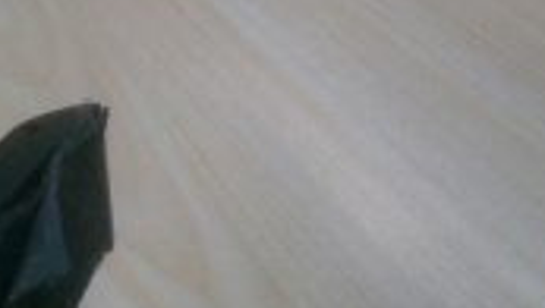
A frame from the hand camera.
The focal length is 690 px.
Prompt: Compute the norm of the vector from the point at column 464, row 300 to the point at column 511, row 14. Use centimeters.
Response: I'd say 7.6 centimeters.

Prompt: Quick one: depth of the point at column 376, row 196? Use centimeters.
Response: Somewhere near 15.2 centimeters.

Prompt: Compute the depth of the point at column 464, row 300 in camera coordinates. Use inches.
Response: It's roughly 5.4 inches from the lens.

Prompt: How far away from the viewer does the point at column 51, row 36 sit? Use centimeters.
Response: I'd say 19.5 centimeters.

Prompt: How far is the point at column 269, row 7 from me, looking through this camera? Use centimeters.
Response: The point at column 269, row 7 sits about 18.5 centimeters away.

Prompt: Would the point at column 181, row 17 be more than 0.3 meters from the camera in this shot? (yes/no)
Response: no

